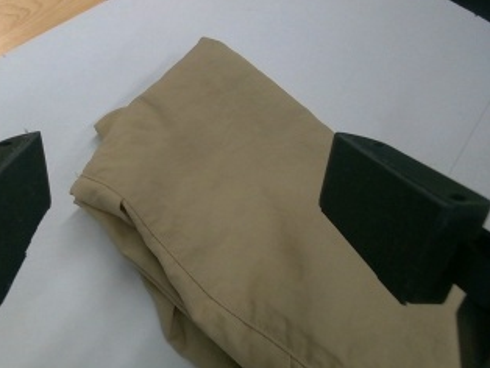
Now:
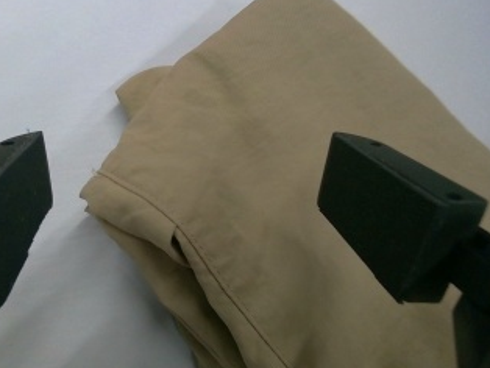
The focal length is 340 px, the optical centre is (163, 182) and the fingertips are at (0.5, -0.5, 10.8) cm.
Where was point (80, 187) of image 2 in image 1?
[70, 187]
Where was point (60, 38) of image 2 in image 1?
[57, 91]
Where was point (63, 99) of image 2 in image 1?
[59, 132]
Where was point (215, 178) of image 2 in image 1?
[151, 173]
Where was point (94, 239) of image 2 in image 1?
[81, 225]
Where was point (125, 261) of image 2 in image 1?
[103, 238]
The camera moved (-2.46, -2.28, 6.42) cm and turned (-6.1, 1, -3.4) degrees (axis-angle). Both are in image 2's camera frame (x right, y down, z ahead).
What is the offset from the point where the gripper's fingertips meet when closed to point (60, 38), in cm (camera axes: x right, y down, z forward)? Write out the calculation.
In image 1: (57, 91)
Lens distortion: small
Without the rotation = (57, 91) rotated by (6.1, -1, 3.4) degrees = (53, 44)
Shift in x = 53 - 60 = -7 px, too small to triangulate
Depth by eye: about 16.9 cm
Right of the camera = (x - centre x) * depth / focal length = (60 - 163) * 16.9 / 340 = -5.1 cm
Down from the camera = (y - centre y) * depth / focal length = (38 - 182) * 16.9 / 340 = -7.2 cm
From the fingertips = (right, down, depth) - fingertips = (-5.1, -7.2, 16.9) - (0.5, -0.5, 10.8) = (-5.6, -6.7, 6.1) cm
Would closing now pinch that exact spot? no
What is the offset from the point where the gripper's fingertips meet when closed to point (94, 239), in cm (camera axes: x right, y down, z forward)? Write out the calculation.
In image 1: (81, 225)
Lens distortion: small
Without the rotation = (81, 225) rotated by (6.1, -1, 3.4) degrees = (74, 184)
Shift in y = 184 - 239 = -55 px
Pixels from centre = 184 - 182 = 2 px
Depth = (focal length * move down - pixels from centre * move ahead) / shift = (340 * (-2.28) - 2 * 6.42) / (-55) = (-775.2 - 12.84) / (-55) = -788.04 / (-55) = 14.3 cm
Right of the camera = (x - centre x) * depth / focal length = (94 - 163) * 14.3 / 340 = -2.9 cm
Down from the camera = (y - centre y) * depth / focal length = (239 - 182) * 14.3 / 340 = 2.4 cm
From the fingertips = (right, down, depth) - fingertips = (-2.9, 2.4, 14.3) - (0.5, -0.5, 10.8) = (-3.4, 2.9, 3.5) cm
Would closing now pinch that exact spot? no
